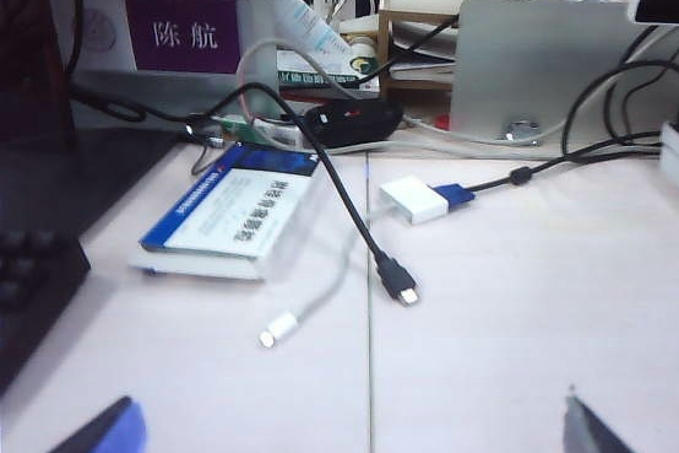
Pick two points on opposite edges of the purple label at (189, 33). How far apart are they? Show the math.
Real size ≈ 10.7 cm
Edges: (130, 31), (237, 35)
Size in the image = √((237 - 130)² + (35 - 31)²) = 107 px
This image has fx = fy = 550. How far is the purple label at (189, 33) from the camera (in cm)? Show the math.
Depth = focal length · real size / size in the image = 550 · 10.7 / 107 = 55.0 cm
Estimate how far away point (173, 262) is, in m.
0.397
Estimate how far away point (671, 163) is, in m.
0.587
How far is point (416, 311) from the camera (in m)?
0.383
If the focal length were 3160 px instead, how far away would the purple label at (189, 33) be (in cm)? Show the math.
Depth = focal length · real size / size in the image = 3160 · 10.7 / 107 = 316.0 cm
